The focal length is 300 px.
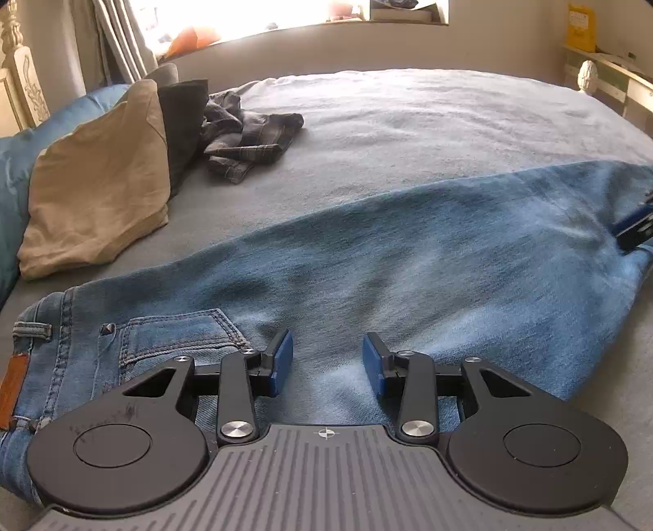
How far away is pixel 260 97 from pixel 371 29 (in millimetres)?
960

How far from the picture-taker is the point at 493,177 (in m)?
0.237

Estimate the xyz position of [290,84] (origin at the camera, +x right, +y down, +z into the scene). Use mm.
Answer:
(-84, -417, 604)

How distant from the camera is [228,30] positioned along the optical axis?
122.3cm

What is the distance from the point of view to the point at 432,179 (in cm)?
26.6

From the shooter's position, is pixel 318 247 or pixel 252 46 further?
pixel 252 46

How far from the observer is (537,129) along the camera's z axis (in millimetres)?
359

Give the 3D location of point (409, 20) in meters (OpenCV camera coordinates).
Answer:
(0.400, -1.201, 1.085)

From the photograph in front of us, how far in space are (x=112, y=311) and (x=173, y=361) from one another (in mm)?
138

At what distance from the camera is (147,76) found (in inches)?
13.82

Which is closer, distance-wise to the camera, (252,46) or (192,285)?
(192,285)

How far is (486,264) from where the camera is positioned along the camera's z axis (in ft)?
0.594

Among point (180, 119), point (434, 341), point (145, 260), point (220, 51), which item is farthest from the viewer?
point (220, 51)

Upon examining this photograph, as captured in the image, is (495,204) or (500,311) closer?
(500,311)

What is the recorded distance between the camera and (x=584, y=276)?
0.162 meters

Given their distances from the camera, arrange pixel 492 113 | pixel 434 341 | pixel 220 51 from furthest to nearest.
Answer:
pixel 220 51 → pixel 492 113 → pixel 434 341

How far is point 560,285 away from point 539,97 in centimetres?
62.6

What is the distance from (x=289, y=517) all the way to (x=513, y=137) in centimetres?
45.0

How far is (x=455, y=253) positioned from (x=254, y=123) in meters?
0.321

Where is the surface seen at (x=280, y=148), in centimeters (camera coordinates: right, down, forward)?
(-5.6, -14.0, 34.0)

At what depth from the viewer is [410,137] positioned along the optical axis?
33.2 centimetres

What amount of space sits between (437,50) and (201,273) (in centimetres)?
153.0

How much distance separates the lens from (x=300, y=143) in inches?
13.97
